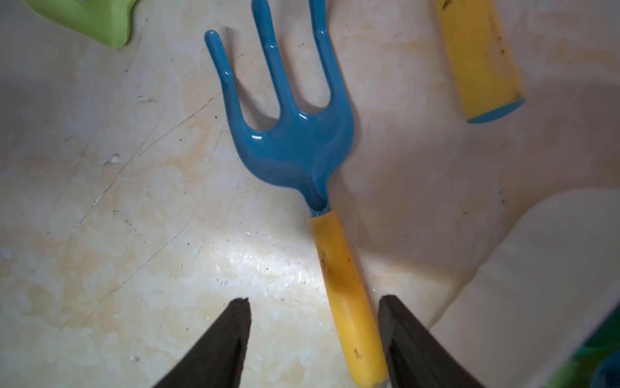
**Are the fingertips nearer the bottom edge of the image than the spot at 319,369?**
No.

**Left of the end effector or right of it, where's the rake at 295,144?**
From what I can see, left.

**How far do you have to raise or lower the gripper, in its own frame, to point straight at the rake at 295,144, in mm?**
Move the gripper 53 mm up.

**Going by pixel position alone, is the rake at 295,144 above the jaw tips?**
Yes.

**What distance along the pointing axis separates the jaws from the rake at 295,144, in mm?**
66 mm more.

